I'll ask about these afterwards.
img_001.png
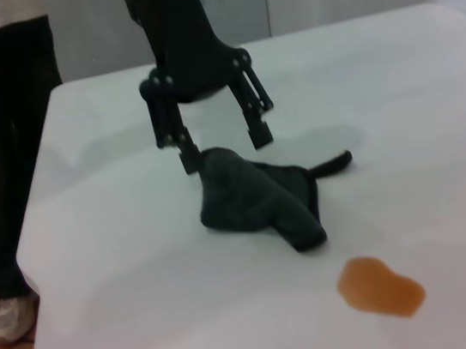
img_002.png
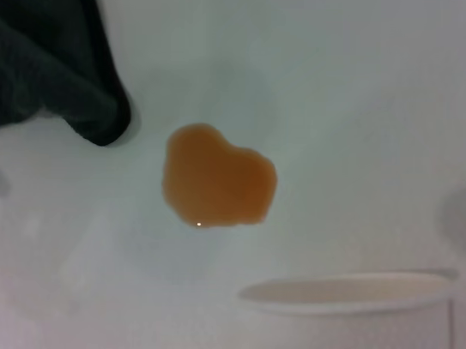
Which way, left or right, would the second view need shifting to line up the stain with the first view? right
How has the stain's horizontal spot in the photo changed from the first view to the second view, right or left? left
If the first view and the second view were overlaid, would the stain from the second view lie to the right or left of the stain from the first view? left
